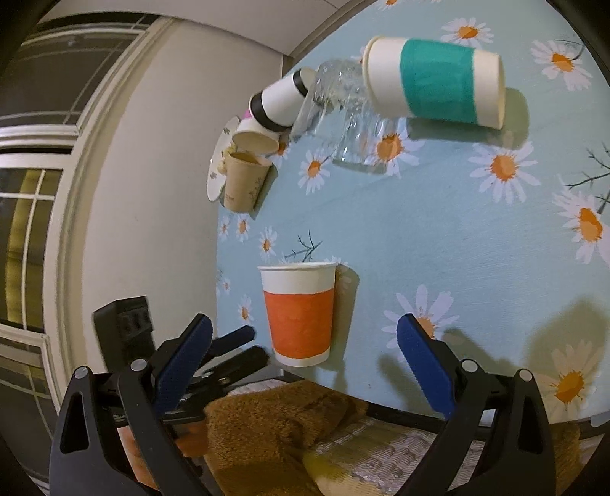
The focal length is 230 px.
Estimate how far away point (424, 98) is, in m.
0.109
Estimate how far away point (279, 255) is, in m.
0.312
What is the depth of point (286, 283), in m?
0.185
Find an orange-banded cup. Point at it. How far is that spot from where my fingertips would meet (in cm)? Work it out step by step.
Where the fingertips would meet: at (304, 317), depth: about 12.9 cm
Orange-banded cup: at (299, 292), depth: about 18.5 cm
Ahead = object depth - fingertip depth = 18.5 - 12.9 = 5.6 cm
Right of the fingertips: about -0.3 cm
Down from the fingertips: about -0.6 cm
Distance = sqrt(ahead^2 + right^2 + down^2) = sqrt(5.6^2 + (-0.3)^2 + (-0.6)^2) = 5.6 cm
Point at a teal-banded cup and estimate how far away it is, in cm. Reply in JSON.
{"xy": [411, 78], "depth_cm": 10.3}
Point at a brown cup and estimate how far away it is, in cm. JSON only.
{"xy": [246, 169], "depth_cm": 31.7}
